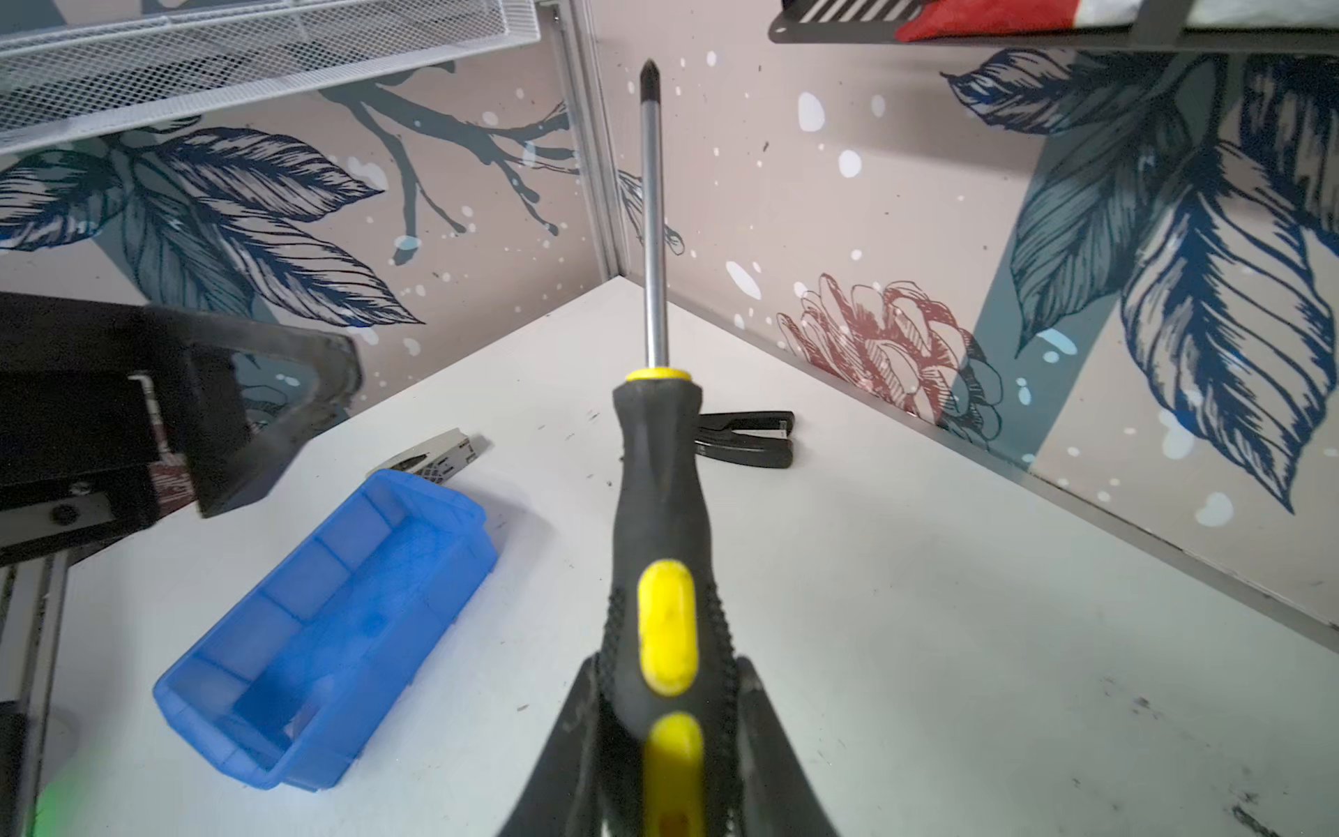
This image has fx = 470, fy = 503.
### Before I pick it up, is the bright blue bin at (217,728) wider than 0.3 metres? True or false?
false

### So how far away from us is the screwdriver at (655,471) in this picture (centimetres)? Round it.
around 9 centimetres

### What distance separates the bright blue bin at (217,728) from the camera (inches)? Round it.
around 12 inches

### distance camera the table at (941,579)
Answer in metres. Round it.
around 0.37 metres

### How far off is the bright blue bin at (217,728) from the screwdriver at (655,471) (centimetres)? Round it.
around 39 centimetres

